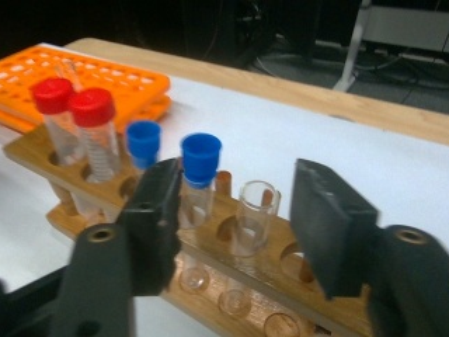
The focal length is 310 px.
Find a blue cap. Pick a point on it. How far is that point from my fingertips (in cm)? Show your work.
Where the fingertips would meet: pixel (229, 185), depth ≈ 11.2 cm
Blue cap: pixel (201, 143), depth ≈ 12.5 cm
Ahead = object depth - fingertip depth = 12.5 - 11.2 = 1.3 cm
Right of the fingertips ≈ -1.1 cm
Down from the fingertips ≈ -1.6 cm
Total distance = √(ahead² + right² + down²) = √(1.3² + (-1.1)² + (-1.6)²) = 2.3 cm
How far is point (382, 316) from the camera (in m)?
0.067
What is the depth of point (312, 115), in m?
0.351
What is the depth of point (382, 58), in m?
1.811
